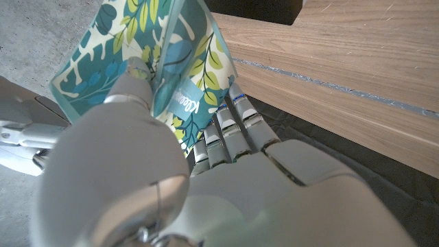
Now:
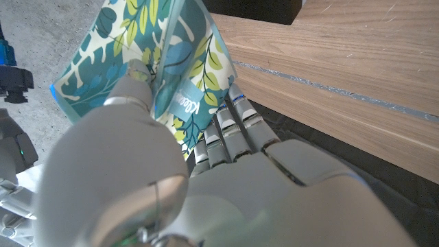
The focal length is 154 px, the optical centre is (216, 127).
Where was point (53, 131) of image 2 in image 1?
hidden
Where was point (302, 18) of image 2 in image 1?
[303, 17]
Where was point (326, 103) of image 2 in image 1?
[326, 100]
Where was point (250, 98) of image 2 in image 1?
[251, 95]
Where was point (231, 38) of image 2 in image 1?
[232, 36]
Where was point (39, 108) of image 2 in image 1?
hidden
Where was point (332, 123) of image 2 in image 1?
[332, 119]
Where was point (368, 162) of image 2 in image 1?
[368, 157]
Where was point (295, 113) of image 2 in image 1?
[296, 109]
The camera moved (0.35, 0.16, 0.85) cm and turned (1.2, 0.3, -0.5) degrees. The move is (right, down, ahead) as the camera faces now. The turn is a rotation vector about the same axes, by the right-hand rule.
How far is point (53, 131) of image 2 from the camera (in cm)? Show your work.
Match in image 1: hidden, so can't triangulate
Depth ≈ 86.7 cm
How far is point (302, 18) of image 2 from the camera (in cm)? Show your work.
Match in image 1: (303, 17)
Lens distortion: small, but non-square pixels can throw off triangulation
Depth ≈ 25.7 cm
